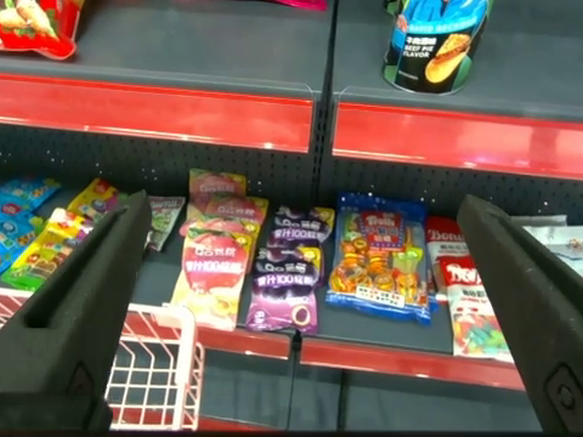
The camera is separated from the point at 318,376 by 94.2 centimeters.
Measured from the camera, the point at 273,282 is 64.6 centimeters away.
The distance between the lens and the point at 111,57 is 32.7 centimeters.
